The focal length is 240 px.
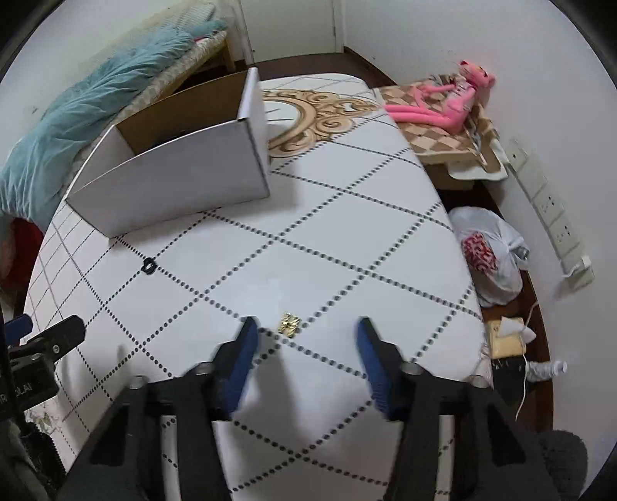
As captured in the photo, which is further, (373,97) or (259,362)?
(373,97)

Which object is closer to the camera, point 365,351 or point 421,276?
point 365,351

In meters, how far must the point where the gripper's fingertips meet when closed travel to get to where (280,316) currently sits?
0.018

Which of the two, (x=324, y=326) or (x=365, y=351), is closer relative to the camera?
(x=365, y=351)

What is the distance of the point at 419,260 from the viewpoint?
0.141 m

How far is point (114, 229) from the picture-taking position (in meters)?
0.170

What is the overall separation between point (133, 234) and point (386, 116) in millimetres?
289

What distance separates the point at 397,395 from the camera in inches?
2.58

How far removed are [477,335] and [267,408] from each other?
0.132 meters

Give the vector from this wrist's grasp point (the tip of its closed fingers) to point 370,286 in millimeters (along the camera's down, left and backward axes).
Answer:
(-22, -36, -8)

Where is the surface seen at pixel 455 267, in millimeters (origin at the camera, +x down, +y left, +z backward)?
(3, -99, -136)

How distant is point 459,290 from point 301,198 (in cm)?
12.9

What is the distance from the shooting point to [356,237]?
153 millimetres

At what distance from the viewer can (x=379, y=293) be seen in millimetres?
135

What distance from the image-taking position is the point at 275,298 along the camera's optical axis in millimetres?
140

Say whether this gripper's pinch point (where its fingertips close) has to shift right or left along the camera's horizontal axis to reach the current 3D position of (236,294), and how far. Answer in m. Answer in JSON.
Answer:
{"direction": "left", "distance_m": 0.045}

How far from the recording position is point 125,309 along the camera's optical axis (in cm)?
14.5

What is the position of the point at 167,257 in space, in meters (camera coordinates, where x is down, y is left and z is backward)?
(-0.003, 0.108, -0.162)

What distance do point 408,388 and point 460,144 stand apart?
0.705 meters

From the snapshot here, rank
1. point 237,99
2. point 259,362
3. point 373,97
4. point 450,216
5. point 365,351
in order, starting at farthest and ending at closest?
point 450,216 > point 373,97 > point 237,99 > point 259,362 > point 365,351

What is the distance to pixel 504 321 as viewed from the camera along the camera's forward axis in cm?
40.3

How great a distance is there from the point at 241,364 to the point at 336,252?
0.091m

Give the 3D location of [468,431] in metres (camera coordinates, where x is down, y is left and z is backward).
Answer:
(0.051, -0.048, -0.045)

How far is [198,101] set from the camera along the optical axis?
184 mm

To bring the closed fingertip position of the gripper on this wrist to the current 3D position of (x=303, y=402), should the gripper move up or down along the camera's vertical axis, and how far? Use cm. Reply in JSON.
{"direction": "down", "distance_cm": 3.8}

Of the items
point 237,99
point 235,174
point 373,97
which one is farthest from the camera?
point 373,97

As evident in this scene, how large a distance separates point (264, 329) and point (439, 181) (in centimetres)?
65.5
